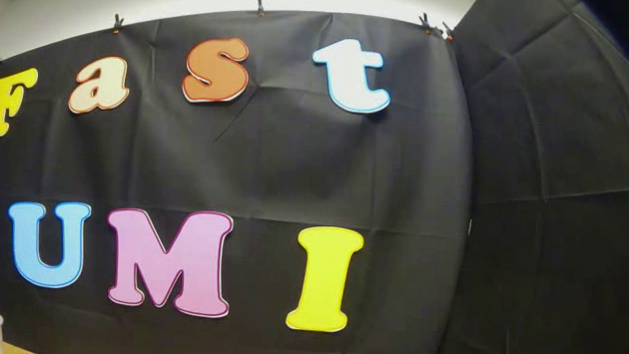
depth to the spot at column 326, row 85 (cm): 87
the spot at column 451, row 316 camera depth (cm): 80
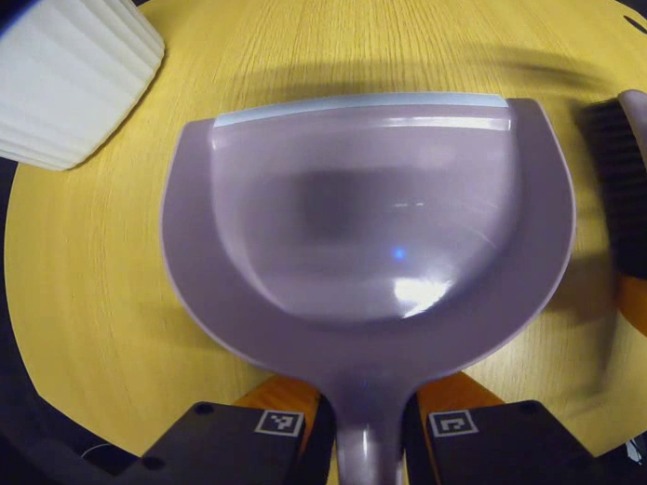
depth to the spot at column 403, row 410 (cm): 9
the spot at column 517, row 426 camera depth (cm): 6
